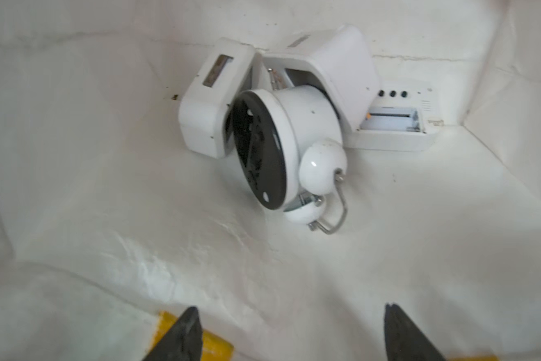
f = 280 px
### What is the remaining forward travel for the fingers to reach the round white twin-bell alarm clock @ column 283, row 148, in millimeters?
Projected onto the approach axis, the distance from the fingertips to the round white twin-bell alarm clock @ column 283, row 148 comes to 72 mm.

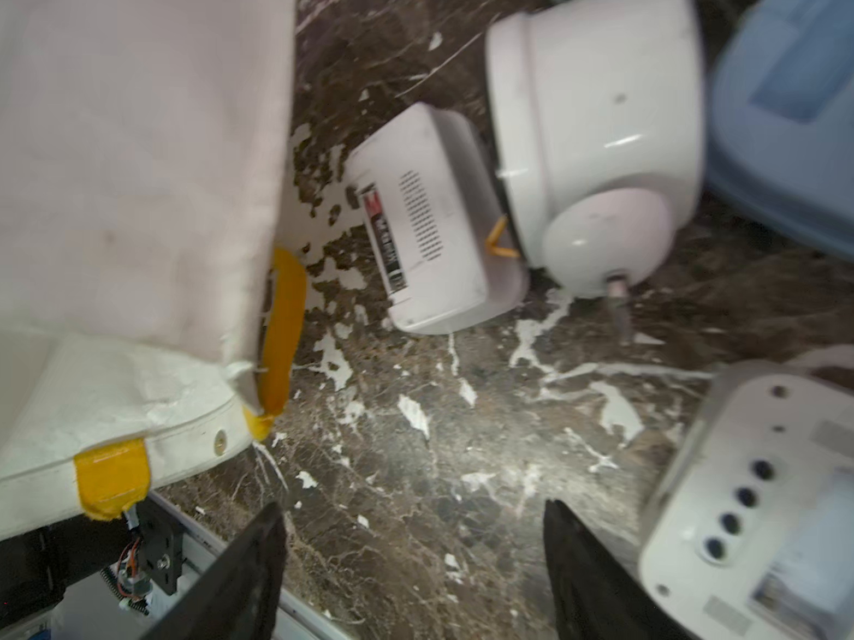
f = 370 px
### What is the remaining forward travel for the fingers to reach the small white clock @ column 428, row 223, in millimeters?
Projected onto the approach axis, the distance from the fingertips to the small white clock @ column 428, row 223 comes to 103 mm.

